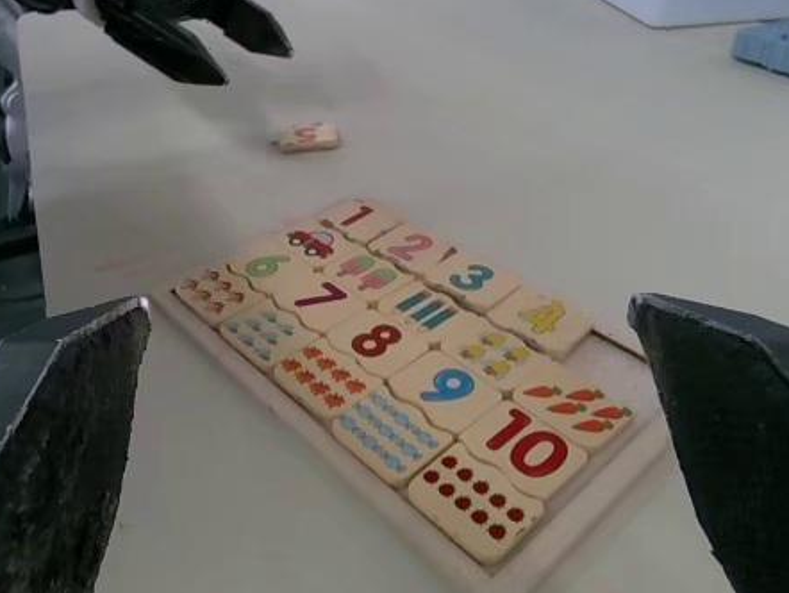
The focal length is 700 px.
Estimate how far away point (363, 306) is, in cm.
29.8
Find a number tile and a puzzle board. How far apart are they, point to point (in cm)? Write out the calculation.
Number tile: at (550, 324), depth ≈ 27.9 cm
Puzzle board: at (484, 417), depth ≈ 24.4 cm
Offset in the image plane ≈ 4.6 cm
Depth offset = 27.9 − 24.4 = 3.5 cm
Straight-line distance = √(offset in the image plane² + depth offset²) = √(4.6² + 3.5²) = 5.8 cm
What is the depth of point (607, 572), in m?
0.197
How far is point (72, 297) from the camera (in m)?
0.326
